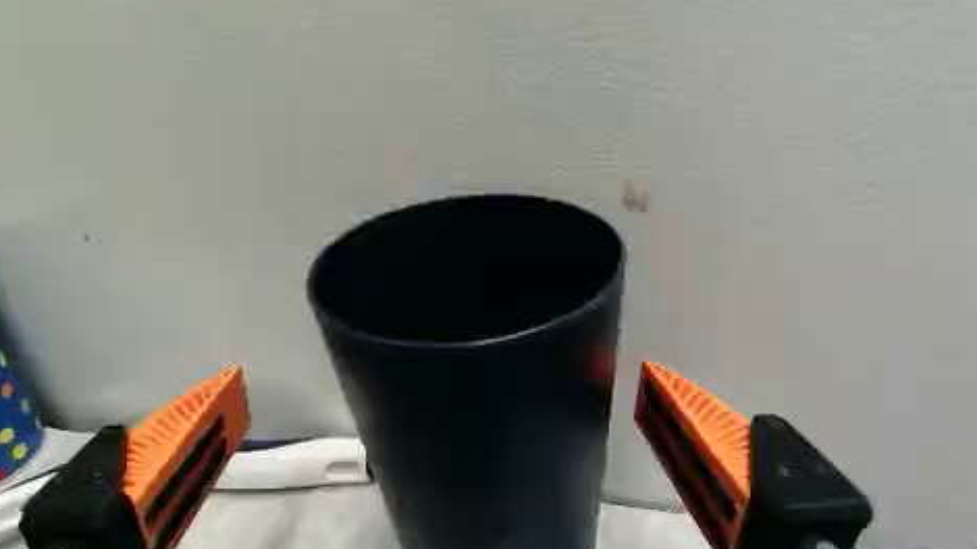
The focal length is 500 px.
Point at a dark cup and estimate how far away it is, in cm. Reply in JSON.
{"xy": [466, 308], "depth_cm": 18.6}
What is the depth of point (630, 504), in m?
0.25
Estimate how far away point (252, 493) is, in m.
0.28
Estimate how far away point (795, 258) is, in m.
0.17
